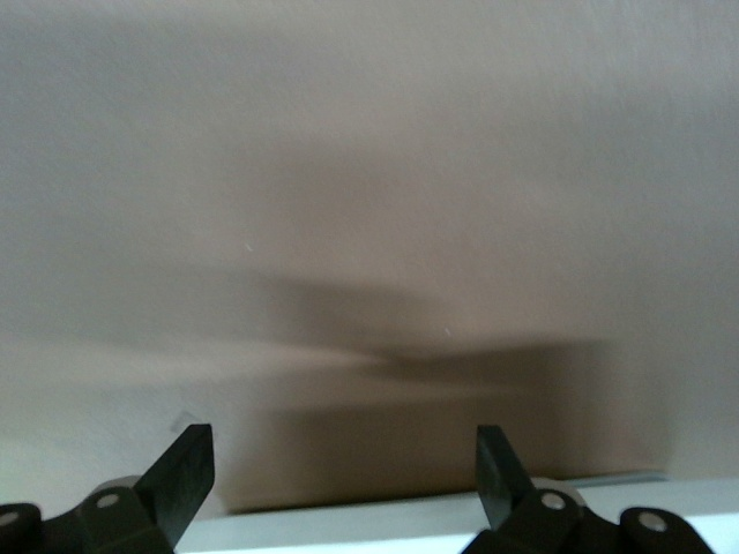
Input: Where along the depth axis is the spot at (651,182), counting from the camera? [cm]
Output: It's about 16.8cm away.
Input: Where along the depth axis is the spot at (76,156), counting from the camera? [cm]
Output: It's about 17.3cm away.
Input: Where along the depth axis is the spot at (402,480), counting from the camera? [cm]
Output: It's about 26.0cm away.
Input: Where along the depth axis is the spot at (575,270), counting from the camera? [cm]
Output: It's about 18.7cm away.
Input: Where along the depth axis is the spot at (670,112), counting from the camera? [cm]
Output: It's about 15.5cm away.
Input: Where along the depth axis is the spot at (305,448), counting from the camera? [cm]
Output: It's about 25.0cm away.
